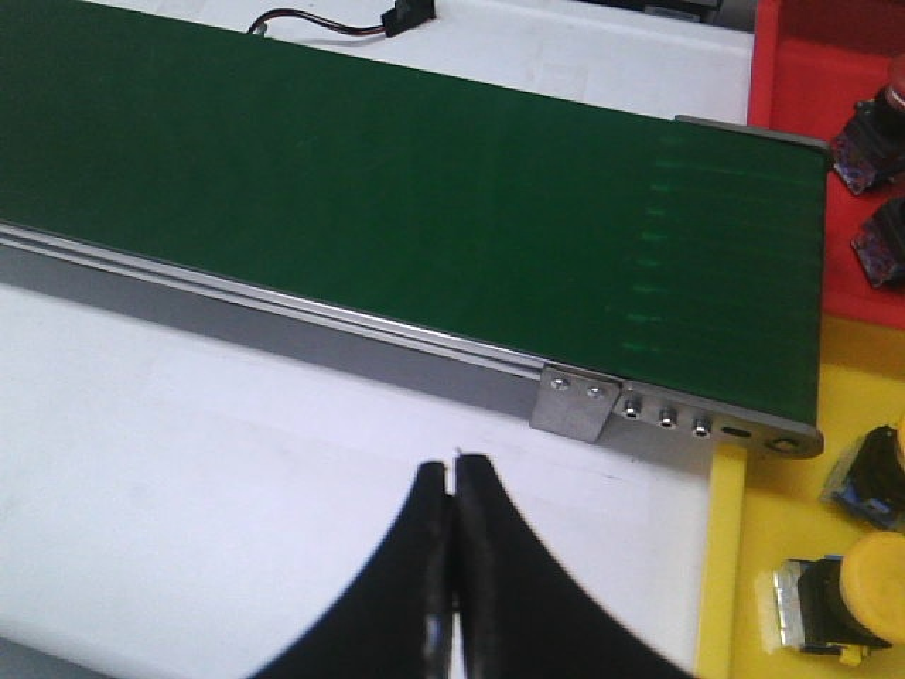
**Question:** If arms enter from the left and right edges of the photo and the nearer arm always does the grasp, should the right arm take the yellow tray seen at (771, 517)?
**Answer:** yes

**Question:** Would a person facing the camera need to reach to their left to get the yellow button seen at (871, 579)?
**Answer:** yes

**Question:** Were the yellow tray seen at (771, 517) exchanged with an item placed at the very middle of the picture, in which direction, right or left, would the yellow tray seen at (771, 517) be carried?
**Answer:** left

